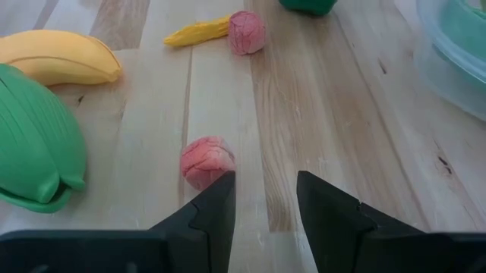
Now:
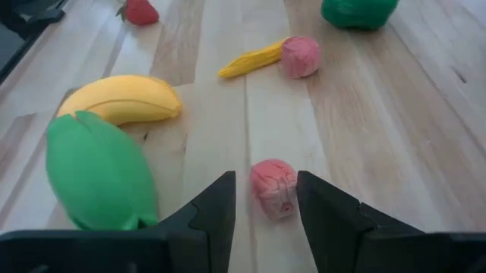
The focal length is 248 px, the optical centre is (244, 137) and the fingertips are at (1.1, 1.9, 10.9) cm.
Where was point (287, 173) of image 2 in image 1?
[222, 149]
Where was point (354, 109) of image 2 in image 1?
[290, 89]
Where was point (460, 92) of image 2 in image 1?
[380, 82]
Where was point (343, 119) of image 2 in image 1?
[279, 97]
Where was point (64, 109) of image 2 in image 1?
out of view
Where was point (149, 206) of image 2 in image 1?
[75, 168]
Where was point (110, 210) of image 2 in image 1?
[28, 169]
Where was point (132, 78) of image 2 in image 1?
[67, 35]
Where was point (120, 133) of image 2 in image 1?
[47, 92]
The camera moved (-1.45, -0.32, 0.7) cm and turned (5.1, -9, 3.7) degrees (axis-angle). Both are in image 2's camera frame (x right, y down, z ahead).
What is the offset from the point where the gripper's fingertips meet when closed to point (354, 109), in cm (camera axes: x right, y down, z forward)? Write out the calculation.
Match in image 1: (290, 89)
Lens distortion: small
Without the rotation = (290, 89) rotated by (-5.1, 9, -3.7) degrees = (328, 106)
Shift in x = 328 - 354 = -26 px
Pixels from centre = 328 - 244 = 84 px
Depth = (focal length · move right - pixels from centre · move ahead) / shift = (248 · (-1.45) - 84 · 0.7) / (-26) = (-359.6 - 58.8) / (-26) = -418.4 / (-26) = 16.1 cm
Right of the camera = (x - centre x) · depth / focal length = (354 - 244) · 16.1 / 248 = 7.1 cm
Down from the camera = (y - centre y) · depth / focal length = (109 - 137) · 16.1 / 248 = -1.8 cm
From the fingertips = (right, down, depth) - fingertips = (7.1, -1.8, 16.1) - (1.1, 1.9, 10.9) = (6.0, -3.7, 5.2) cm
Between the fingers? no
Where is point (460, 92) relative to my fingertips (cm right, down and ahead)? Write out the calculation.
Match in image 1: (380, 82)
Lens distortion: small
Without the rotation = (380, 82) rotated by (-5.1, 9, -3.7) degrees = (429, 90)
Shift in x = 429 - 460 = -31 px
Pixels from centre = 429 - 244 = 185 px
Depth = (focal length · move right - pixels from centre · move ahead) / shift = (248 · (-1.45) - 185 · 0.7) / (-31) = (-359.6 - 129.5) / (-31) = -489.1 / (-31) = 15.8 cm
Right of the camera ≈ 13.9 cm
Down from the camera ≈ -3.0 cm
From the fingertips = (right, down, depth) - fingertips = (13.9, -3.0, 15.8) - (1.1, 1.9, 10.9) = (12.8, -4.9, 4.9) cm
Between the fingers? no
